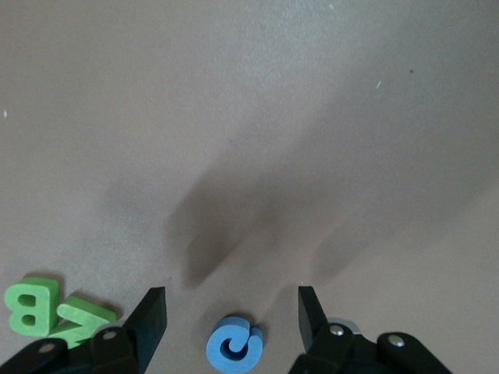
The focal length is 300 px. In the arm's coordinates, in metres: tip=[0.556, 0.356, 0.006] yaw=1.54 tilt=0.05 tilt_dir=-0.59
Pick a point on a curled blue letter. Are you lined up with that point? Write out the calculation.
Curled blue letter: pixel (235, 347)
Spot straight below the gripper: (232, 289)
Gap right in the picture ~ 0.001 m
Gap up in the picture ~ -0.033 m
Picture right, in the arm's axes = (cos(yaw), sin(yaw)) = (cos(1.54), sin(1.54)) = (0.031, 1.000)
Picture up, in the arm's axes = (-sin(yaw), cos(yaw)) = (-1.000, 0.031)
Move = gap right * picture right + gap up * picture up = 0.001 * (0.031, 1.000) + (-0.033) * (-1.000, 0.031) = (0.033, 0.000) m
Target = tip + move = (0.556, 0.356) + (0.033, 0.000) = (0.589, 0.356) m
Distance to move = sqrt(0.033**2 + 0.000**2) = 0.033 m
Lined up (within 0.02 m)? 0.033 >= 0.02, so no
